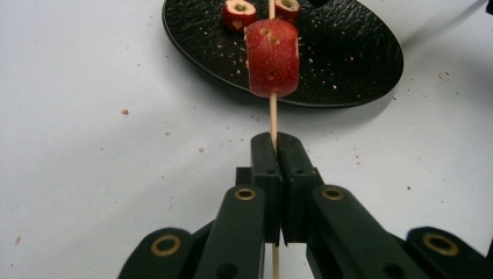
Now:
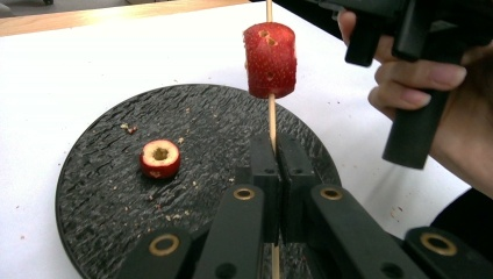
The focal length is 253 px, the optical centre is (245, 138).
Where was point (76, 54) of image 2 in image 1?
out of view
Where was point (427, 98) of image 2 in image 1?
out of view
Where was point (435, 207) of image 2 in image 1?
[479, 75]
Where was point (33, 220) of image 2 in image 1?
[142, 56]
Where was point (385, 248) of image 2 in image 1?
on the gripper
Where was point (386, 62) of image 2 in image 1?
out of view
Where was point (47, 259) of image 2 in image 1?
[162, 79]
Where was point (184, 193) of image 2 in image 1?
hidden
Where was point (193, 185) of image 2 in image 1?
hidden
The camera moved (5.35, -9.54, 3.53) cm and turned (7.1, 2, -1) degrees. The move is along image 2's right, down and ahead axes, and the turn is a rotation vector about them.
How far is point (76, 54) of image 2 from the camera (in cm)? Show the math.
In image 1: out of view, so can't triangulate
Estimated depth: about 29.4 cm
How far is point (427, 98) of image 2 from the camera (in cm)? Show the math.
In image 1: out of view, so can't triangulate
Estimated depth: about 13.9 cm
